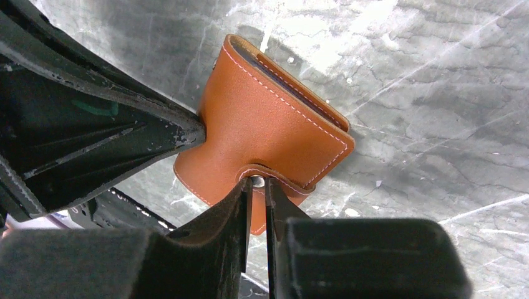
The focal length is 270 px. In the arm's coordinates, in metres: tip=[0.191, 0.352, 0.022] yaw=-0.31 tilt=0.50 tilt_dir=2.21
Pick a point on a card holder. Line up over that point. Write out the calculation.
Card holder: at (278, 136)
Where the gripper would land: (274, 160)
Error right in the picture ≈ 0.010 m
Error up in the picture ≈ 0.029 m
Picture right, in the arm's axes = (cos(yaw), sin(yaw)) = (cos(-0.31), sin(-0.31)) = (0.952, -0.305)
Picture up, in the arm's axes = (-sin(yaw), cos(yaw)) = (0.305, 0.952)
Move = error right × picture right + error up × picture up = 0.010 × (0.952, -0.305) + 0.029 × (0.305, 0.952) = (0.018, 0.025) m
Target = tip + move = (0.191, 0.352) + (0.018, 0.025) = (0.209, 0.377) m
Distance to move = √(0.018² + 0.025²) = 0.031 m
Lined up before the move (within 0.02 m)? 0.031 ≥ 0.02, so no
